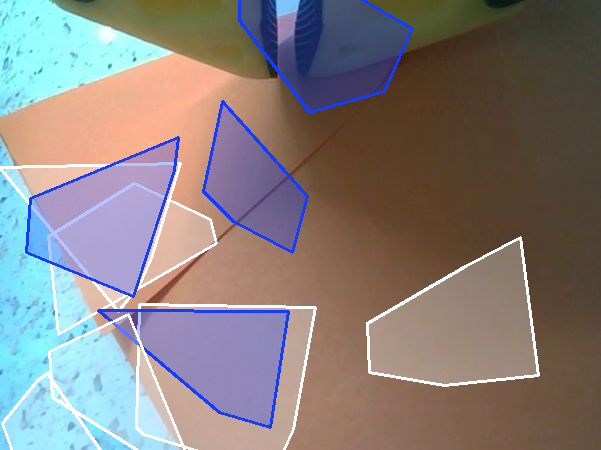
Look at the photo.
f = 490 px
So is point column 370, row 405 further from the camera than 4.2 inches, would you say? No
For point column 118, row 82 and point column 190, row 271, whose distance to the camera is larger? Point column 118, row 82
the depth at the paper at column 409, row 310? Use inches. 2.7 inches
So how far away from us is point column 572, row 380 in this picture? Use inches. 2.2 inches
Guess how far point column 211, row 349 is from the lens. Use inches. 3.1 inches
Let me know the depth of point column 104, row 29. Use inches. 5.2 inches
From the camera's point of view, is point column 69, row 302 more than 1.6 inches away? Yes
